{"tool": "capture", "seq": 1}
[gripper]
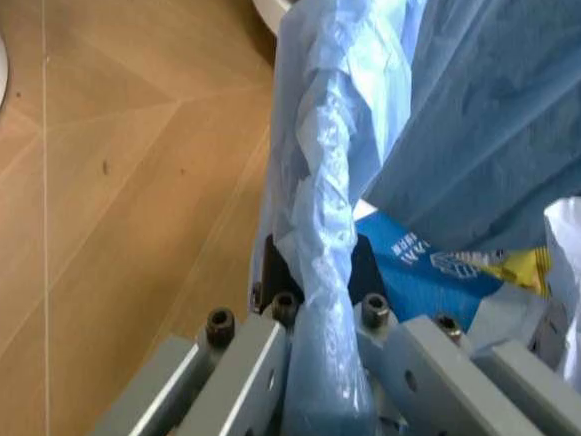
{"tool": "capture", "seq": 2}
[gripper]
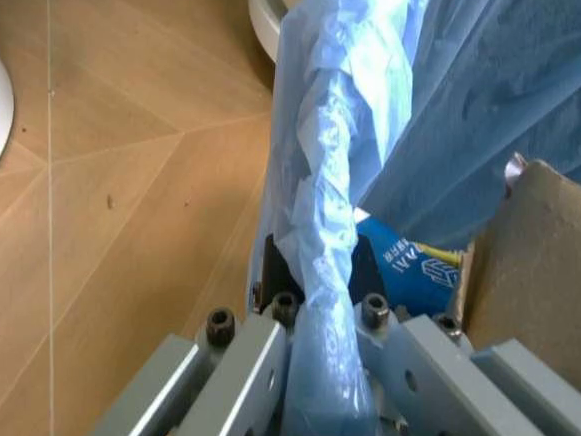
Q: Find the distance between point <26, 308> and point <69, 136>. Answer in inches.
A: 8.3
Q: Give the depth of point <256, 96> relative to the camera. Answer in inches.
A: 23.3
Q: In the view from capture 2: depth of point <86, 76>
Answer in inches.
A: 21.9
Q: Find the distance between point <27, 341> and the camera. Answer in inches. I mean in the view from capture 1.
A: 15.0
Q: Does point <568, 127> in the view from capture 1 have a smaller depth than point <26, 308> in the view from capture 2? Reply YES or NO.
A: YES.
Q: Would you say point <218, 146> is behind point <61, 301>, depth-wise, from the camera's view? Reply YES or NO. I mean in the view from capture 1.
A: YES.
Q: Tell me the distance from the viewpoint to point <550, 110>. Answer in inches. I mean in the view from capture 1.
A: 7.0
